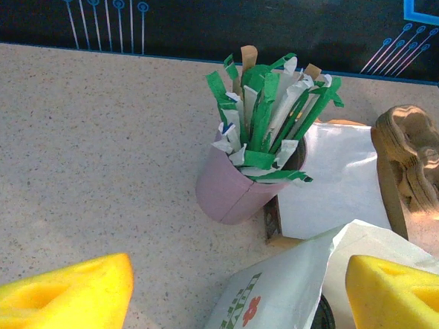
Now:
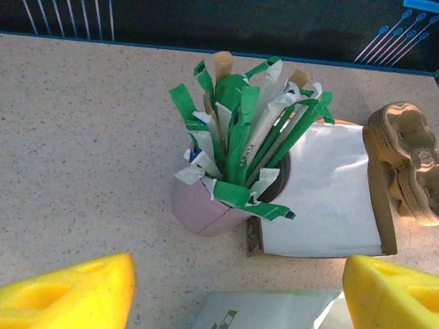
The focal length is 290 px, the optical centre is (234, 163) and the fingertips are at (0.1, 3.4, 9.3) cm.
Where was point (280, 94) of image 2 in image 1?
[296, 82]
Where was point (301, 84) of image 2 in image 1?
[313, 76]
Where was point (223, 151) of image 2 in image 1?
[247, 135]
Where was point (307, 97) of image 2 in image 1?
[319, 87]
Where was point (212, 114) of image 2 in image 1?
[240, 95]
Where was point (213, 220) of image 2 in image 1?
[237, 200]
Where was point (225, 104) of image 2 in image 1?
[251, 86]
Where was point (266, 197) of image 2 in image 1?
[287, 168]
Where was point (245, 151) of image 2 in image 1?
[268, 129]
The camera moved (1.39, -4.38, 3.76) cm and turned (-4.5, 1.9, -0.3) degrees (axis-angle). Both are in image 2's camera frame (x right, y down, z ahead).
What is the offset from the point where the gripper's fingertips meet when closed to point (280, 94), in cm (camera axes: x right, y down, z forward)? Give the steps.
Same point in image 1: (296, 82)
Lens distortion: small
Without the rotation = (296, 82) rotated by (4.5, -1.9, 0.3) degrees = (288, 58)
Parallax in y = 58 - 94 = -36 px
Pixels from centre = 58 - 163 = -105 px
Depth = (focal length * move down - pixels from centre * move ahead) / parallax = (290 * (-4.38) - (-105) * 3.76) / (-36) = (-1270.2 - (-394.8)) / (-36) = -875.4 / (-36) = 24.3 cm
Right of the camera = (x - centre x) * depth / focal length = (280 - 234) * 24.3 / 290 = 3.9 cm
Down from the camera = (y - centre y) * depth / focal length = (94 - 163) * 24.3 / 290 = -5.8 cm
From the fingertips = (right, down, depth) - fingertips = (3.9, -5.8, 24.3) - (0.1, 3.4, 9.3) = (3.8, -9.2, 15.0) cm
Between the fingers? no
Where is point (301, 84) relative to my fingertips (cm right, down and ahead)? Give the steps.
Same point in image 1: (313, 76)
Lens distortion: small
Without the rotation = (313, 76) rotated by (4.5, -1.9, 0.3) degrees = (305, 52)
Parallax in y = 52 - 84 = -32 px
Pixels from centre = 52 - 163 = -111 px
Depth = (focal length * move down - pixels from centre * move ahead) / parallax = (290 * (-4.38) - (-111) * 3.76) / (-32) = (-1270.2 - (-417.36)) / (-32) = -852.84 / (-32) = 26.7 cm
Right of the camera = (x - centre x) * depth / focal length = (301 - 234) * 26.7 / 290 = 6.2 cm
Down from the camera = (y - centre y) * depth / focal length = (84 - 163) * 26.7 / 290 = -7.3 cm
From the fingertips = (right, down, depth) - fingertips = (6.2, -7.3, 26.7) - (0.1, 3.4, 9.3) = (6.1, -10.7, 17.4) cm
Between the fingers? no
